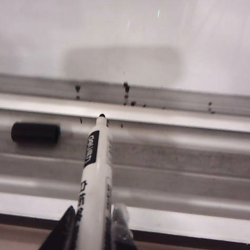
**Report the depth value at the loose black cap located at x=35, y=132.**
Roughly 172 mm.

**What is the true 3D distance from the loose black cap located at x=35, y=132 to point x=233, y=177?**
Roughly 143 mm.

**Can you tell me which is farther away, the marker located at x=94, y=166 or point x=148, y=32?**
Point x=148, y=32.

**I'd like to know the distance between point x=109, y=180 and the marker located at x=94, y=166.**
Roughly 10 mm.

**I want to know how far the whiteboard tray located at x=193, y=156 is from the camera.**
Roughly 177 mm.

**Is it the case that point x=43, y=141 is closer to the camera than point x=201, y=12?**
No.

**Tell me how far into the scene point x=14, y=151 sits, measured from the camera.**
Roughly 165 mm.

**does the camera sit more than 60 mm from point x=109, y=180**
Yes.

